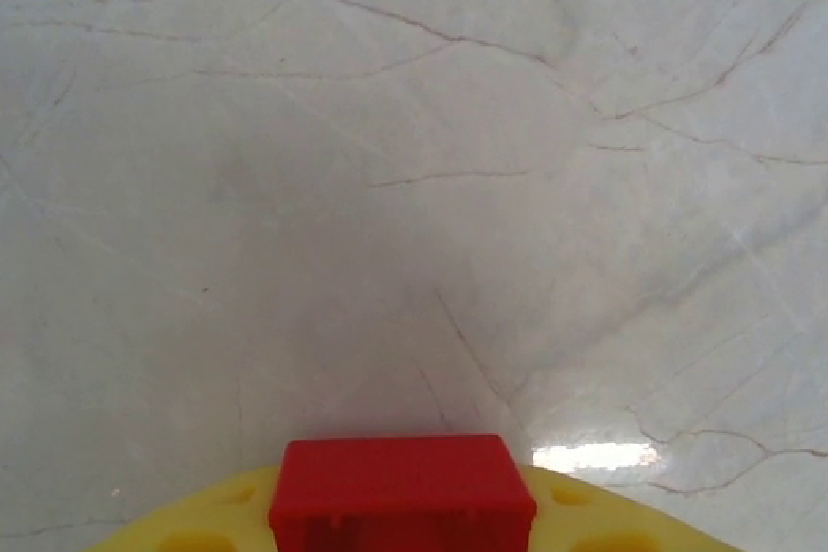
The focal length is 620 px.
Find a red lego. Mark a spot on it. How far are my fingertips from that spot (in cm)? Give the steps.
Where the fingertips would meet: pixel (403, 506), depth ~ 9.3 cm
Red lego: pixel (402, 530), depth ~ 7.5 cm
Ahead = object depth - fingertip depth = 7.5 - 9.3 = -1.8 cm
Right of the fingertips ~ 0.0 cm
Down from the fingertips ~ -0.4 cm
Straight-line distance = sqrt(ahead**2 + right**2 + down**2) = sqrt((-1.8)**2 + 0.0**2 + (-0.4)**2) = 1.8 cm
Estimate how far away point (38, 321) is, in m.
0.087
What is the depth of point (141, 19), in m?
0.083
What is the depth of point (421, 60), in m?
0.089
